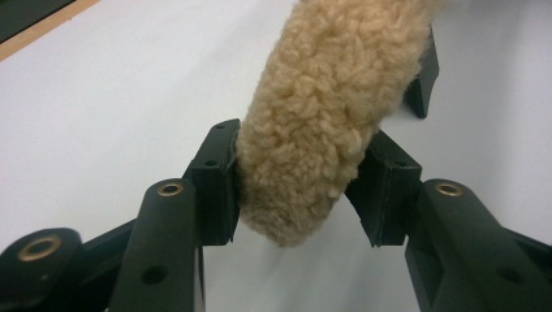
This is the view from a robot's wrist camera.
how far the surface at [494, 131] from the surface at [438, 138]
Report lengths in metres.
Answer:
approximately 0.035 metres
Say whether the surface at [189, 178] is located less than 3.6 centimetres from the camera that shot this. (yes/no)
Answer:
no
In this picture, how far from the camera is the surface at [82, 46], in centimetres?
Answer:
approximately 29.7 centimetres
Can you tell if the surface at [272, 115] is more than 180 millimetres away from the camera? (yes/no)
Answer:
no
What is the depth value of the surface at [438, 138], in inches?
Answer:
approximately 7.0 inches
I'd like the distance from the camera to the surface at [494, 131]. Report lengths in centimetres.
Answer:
approximately 17.5 centimetres
